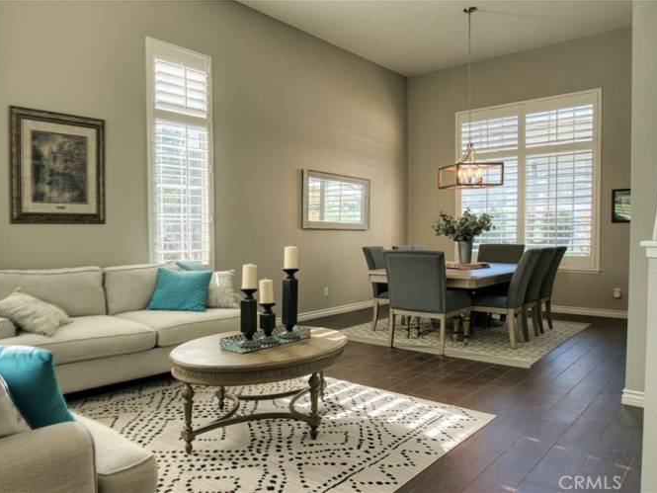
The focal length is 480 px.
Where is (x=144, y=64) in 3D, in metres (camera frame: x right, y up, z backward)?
(-1.72, 1.70, -4.41)

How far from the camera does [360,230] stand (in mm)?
7150

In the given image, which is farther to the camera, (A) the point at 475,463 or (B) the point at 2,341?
(B) the point at 2,341

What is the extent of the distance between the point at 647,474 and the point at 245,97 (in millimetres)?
4888

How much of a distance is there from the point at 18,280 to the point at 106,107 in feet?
5.48

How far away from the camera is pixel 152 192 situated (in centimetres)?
445

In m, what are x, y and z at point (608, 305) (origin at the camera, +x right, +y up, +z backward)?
(3.74, -0.79, -6.43)

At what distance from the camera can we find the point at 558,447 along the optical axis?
2.54 metres

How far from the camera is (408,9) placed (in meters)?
5.59

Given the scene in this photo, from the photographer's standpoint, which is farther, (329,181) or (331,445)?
(329,181)

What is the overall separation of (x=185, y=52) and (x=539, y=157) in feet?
16.5

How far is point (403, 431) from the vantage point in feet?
9.04

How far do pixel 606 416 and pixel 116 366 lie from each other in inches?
125

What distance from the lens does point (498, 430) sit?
2.77 metres

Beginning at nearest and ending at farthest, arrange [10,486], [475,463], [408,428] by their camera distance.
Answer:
[10,486] → [475,463] → [408,428]

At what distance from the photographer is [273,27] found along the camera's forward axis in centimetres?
571

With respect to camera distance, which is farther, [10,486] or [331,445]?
[331,445]

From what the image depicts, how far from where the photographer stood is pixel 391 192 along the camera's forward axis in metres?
7.84

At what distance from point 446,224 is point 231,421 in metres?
3.55

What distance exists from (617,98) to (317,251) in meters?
4.40

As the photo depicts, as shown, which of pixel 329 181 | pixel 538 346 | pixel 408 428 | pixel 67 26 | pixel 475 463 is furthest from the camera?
pixel 329 181

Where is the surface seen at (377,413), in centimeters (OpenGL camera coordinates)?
(31, -106, -302)

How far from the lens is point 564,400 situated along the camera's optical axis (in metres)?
3.26
